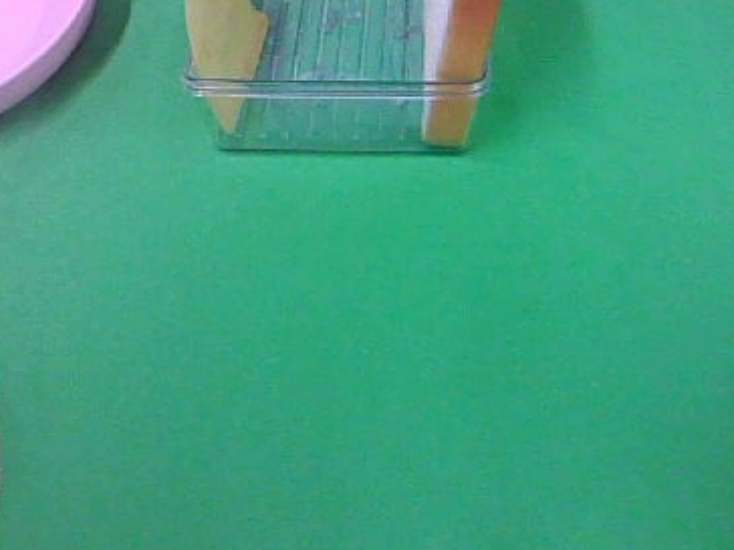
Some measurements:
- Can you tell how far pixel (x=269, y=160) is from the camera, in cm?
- 45.9 cm.
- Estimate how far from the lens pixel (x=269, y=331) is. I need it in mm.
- 409 mm.
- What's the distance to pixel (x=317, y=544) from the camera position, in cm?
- 36.1 cm.
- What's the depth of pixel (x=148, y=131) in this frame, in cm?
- 47.3 cm.
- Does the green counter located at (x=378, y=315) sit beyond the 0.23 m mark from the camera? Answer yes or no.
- Yes.
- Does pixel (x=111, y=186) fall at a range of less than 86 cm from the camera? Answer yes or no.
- Yes.
